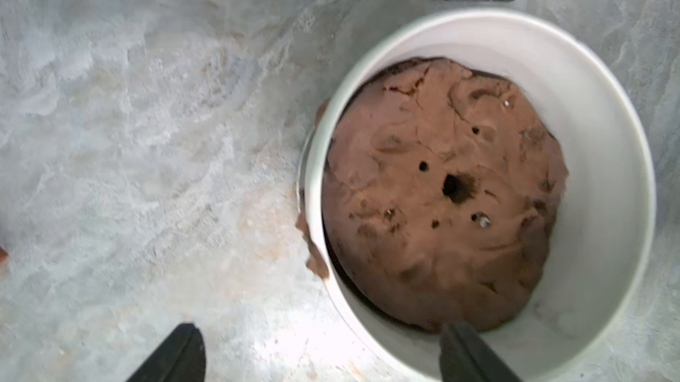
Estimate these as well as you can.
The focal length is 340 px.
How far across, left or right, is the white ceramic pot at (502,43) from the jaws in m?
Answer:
0.121m to the right
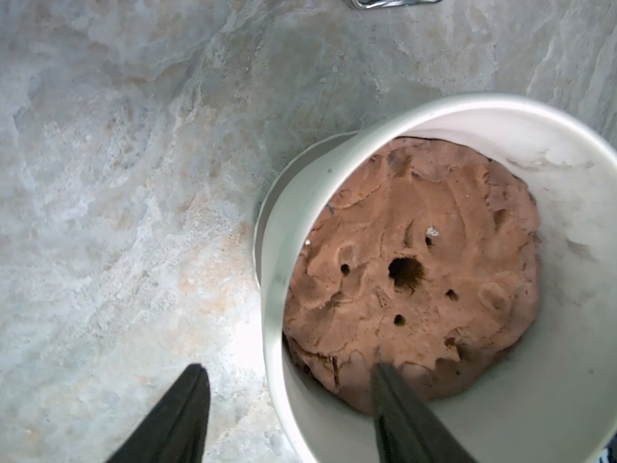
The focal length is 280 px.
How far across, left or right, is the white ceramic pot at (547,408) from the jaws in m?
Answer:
0.151m to the right
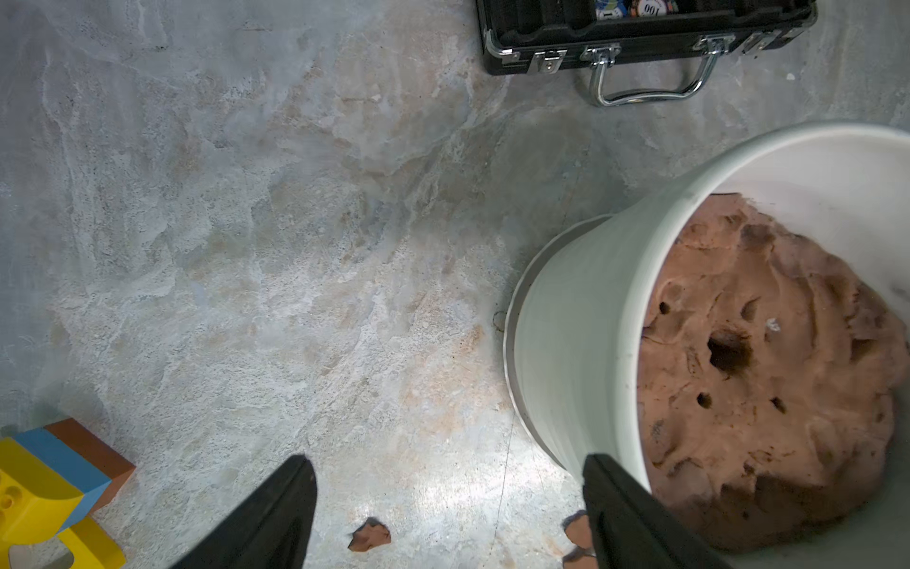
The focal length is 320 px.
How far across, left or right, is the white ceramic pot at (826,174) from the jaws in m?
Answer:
0.185m to the right
